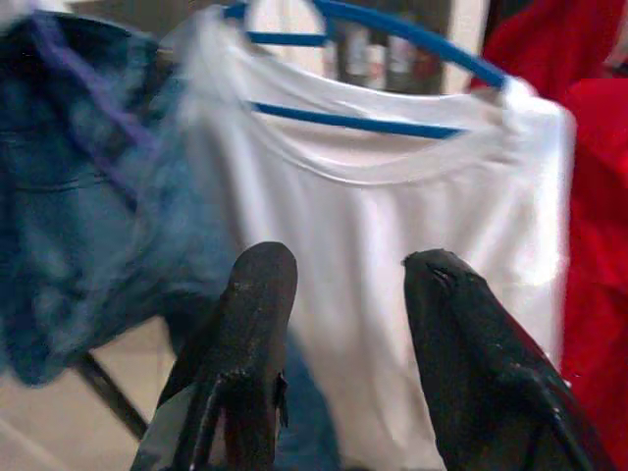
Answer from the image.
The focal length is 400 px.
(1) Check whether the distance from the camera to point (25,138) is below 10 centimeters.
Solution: no
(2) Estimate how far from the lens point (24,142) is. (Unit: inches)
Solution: 10.5 inches
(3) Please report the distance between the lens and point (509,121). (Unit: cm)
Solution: 20.6 centimeters
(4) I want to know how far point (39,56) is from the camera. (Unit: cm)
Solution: 23.4 centimeters
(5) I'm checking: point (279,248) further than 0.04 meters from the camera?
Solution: yes
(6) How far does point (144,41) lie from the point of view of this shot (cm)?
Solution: 24.3 centimeters
